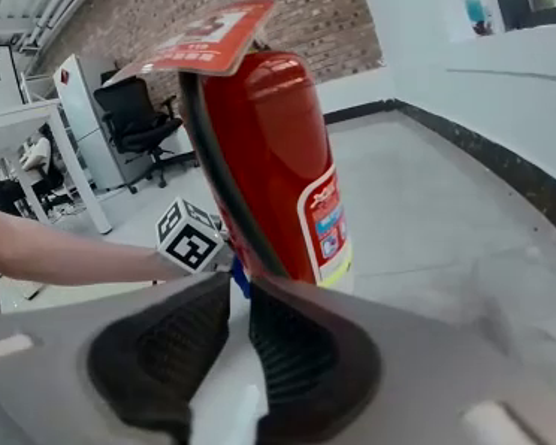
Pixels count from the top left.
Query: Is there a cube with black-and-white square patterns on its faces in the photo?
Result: Yes, there is a cube with black-and-white patterns on its faces.
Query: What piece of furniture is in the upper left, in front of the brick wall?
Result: It is a black office chair.
Query: The spot at (420,72) vs the extinguisher at (274,172): how much deeper into the scene is the first, in centimetres?
Result: 71.5
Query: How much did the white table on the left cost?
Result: The photo can't tell us how much the table cost.
